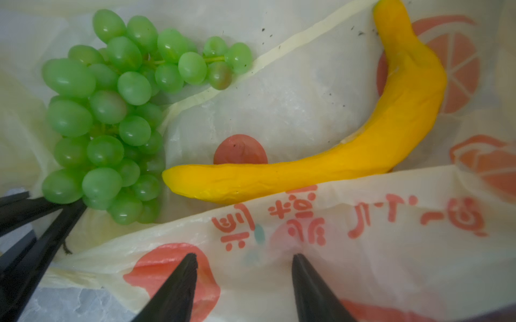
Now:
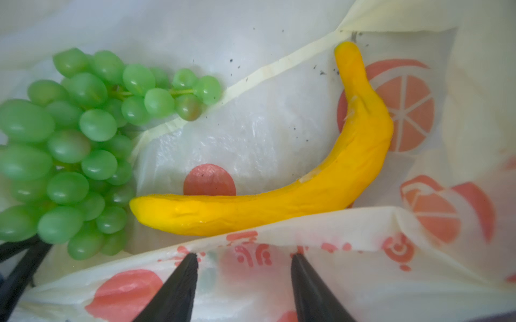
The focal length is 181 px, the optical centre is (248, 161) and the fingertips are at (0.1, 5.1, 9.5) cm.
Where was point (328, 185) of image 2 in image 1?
[377, 142]
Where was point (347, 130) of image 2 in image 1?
[393, 87]
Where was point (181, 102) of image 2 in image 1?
[213, 68]
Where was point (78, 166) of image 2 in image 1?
[115, 130]
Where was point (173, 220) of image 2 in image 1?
[210, 186]
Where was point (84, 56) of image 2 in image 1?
[121, 20]
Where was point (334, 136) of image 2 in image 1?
[374, 99]
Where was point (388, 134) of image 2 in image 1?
[442, 85]
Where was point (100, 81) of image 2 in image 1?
[135, 46]
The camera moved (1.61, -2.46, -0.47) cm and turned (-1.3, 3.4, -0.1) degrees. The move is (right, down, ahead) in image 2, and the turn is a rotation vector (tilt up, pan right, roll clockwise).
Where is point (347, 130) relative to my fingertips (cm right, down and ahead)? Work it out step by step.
Same point in image 1: (393, 87)
Lens distortion: small
Corrected for the turn = (393, 87) rotated by (1.3, -3.4, 0.1) degrees = (377, 86)
Parallax in y = 86 - 130 = -44 px
Pixels from centre = 86 - 161 = -75 px
Depth = (focal length * move down - pixels from centre * move ahead) / parallax = (181 * (-2.46) - (-75) * (-0.47)) / (-44) = (-445.26 - 35.25) / (-44) = -480.51 / (-44) = 10.9 cm
Right of the camera ~ 6.0 cm
Down from the camera ~ -1.7 cm
Offset = (right, down, depth) - fingertips = (6.0, -1.7, 10.9) - (0.1, 5.1, 9.5) = (5.9, -6.8, 1.4) cm
If I closed now, would that point be between the fingertips? no
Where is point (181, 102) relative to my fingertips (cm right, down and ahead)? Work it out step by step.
Same point in image 1: (213, 68)
Lens distortion: small
Corrected for the turn = (213, 68) rotated by (1.3, -3.4, 0.1) degrees = (201, 61)
Parallax in y = 61 - 102 = -41 px
Pixels from centre = 61 - 161 = -100 px
Depth = (focal length * move down - pixels from centre * move ahead) / parallax = (181 * (-2.46) - (-100) * (-0.47)) / (-41) = (-445.26 - 47) / (-41) = -492.26 / (-41) = 12.0 cm
Right of the camera ~ -4.4 cm
Down from the camera ~ -3.7 cm
Offset = (right, down, depth) - fingertips = (-4.4, -3.7, 12.0) - (0.1, 5.1, 9.5) = (-4.5, -8.8, 2.5) cm
If I closed now, would that point be between the fingertips? no
